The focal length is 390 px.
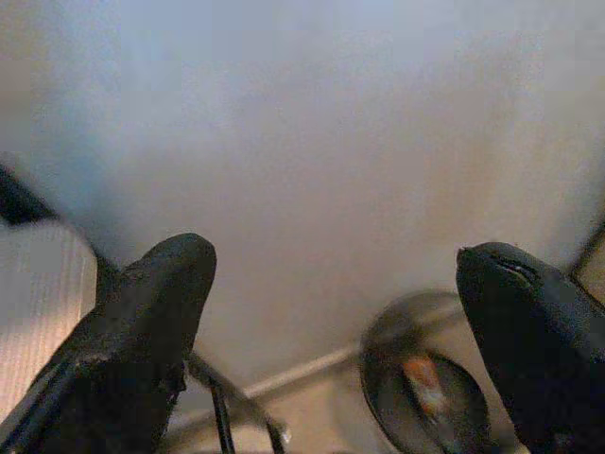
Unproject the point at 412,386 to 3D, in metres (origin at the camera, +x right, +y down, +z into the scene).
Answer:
(0.207, 0.309, 0.750)

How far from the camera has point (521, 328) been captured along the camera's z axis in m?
0.07

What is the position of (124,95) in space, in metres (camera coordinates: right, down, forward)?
(-0.129, -0.094, 0.271)

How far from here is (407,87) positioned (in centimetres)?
35.4

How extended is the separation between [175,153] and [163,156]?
10 mm

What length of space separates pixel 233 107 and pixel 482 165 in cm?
32.7

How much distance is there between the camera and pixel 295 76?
0.31 metres

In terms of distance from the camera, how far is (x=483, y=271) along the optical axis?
8.8cm

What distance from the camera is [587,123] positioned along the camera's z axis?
0.49 meters

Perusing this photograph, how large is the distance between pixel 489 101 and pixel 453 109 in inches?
1.76

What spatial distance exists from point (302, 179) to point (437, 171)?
173 millimetres

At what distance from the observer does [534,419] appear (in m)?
0.07

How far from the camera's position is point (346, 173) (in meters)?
0.41

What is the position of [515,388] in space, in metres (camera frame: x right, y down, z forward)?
(0.042, 0.032, 0.076)

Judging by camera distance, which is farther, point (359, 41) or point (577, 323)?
point (359, 41)

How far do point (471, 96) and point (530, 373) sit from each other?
381 millimetres

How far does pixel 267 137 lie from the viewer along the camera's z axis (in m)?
0.34

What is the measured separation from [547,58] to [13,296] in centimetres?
49.9

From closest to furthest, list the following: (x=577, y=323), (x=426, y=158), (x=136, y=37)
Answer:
(x=577, y=323) < (x=136, y=37) < (x=426, y=158)

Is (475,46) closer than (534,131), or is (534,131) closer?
(475,46)

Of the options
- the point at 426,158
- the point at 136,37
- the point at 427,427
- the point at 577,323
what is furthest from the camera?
the point at 427,427

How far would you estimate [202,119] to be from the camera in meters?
0.31

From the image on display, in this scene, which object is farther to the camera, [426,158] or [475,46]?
[426,158]
